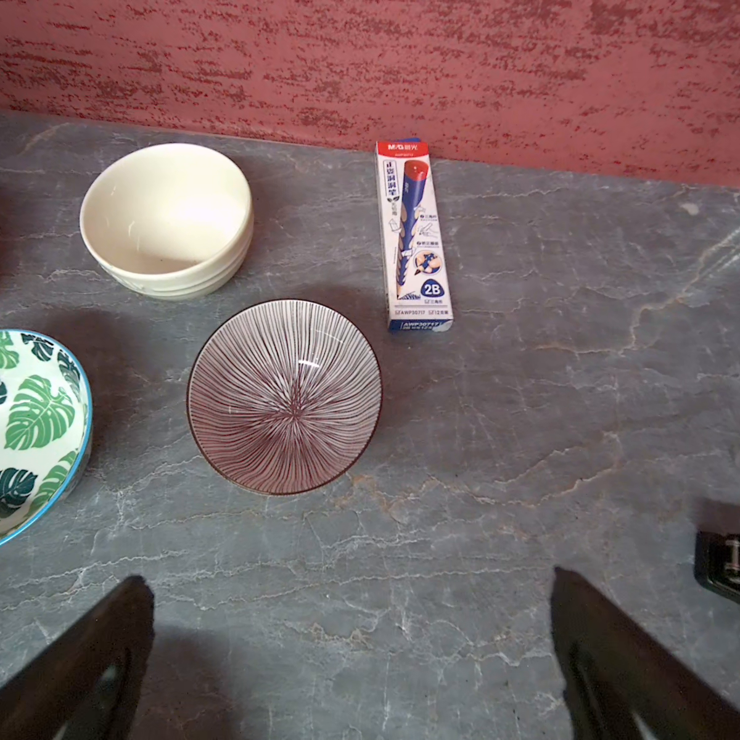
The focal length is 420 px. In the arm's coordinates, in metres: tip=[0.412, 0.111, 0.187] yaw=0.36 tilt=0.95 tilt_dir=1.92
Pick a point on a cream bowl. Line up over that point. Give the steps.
Cream bowl: pixel (168, 201)
Spot straight below the gripper: (340, 598)
Gap right in the picture ≈ -0.139 m
Gap up in the picture ≈ 0.256 m
Picture right, in the arm's axes = (cos(yaw), sin(yaw)) = (cos(0.36), sin(0.36)) = (0.936, 0.352)
Picture up, in the arm's axes = (-sin(yaw), cos(yaw)) = (-0.352, 0.936)
Move = gap right · picture right + gap up · picture up = -0.139 · (0.936, 0.352) + 0.256 · (-0.352, 0.936) = (-0.220, 0.191) m
Target = tip + move = (0.412, 0.111) + (-0.220, 0.191) = (0.192, 0.302) m
Distance to move = √((-0.220)² + 0.191²) = 0.291 m
Lined up before the move (within 0.02 m)? 0.291 ≥ 0.02, so no
